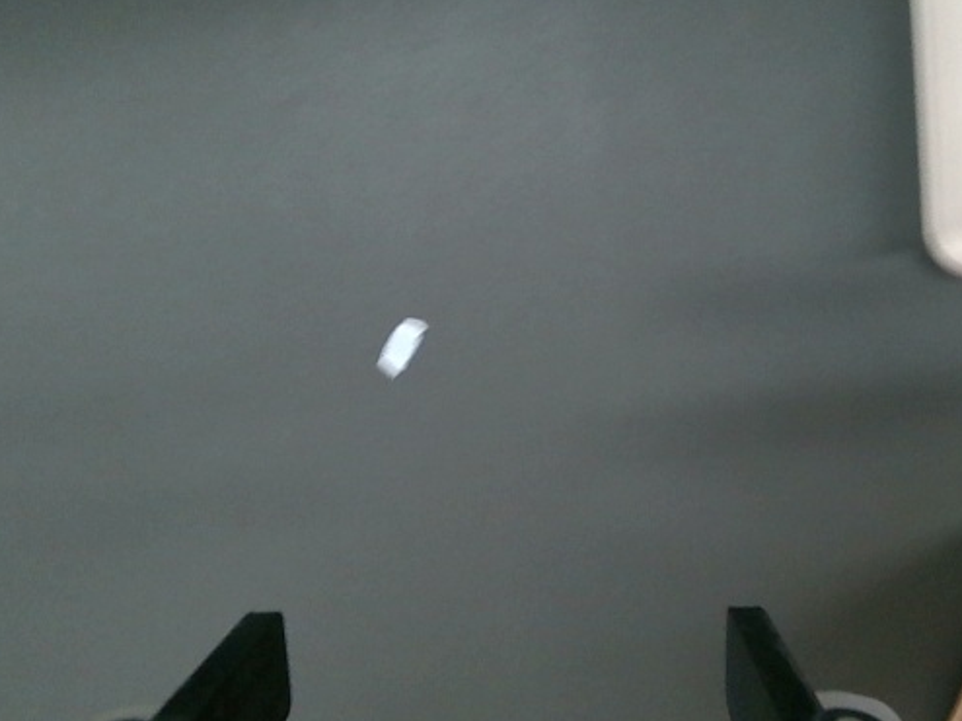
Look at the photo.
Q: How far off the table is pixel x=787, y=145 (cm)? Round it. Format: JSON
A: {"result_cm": 0}
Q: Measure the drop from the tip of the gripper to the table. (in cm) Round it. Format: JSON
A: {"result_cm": 35}
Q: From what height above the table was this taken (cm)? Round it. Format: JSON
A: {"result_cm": 49}
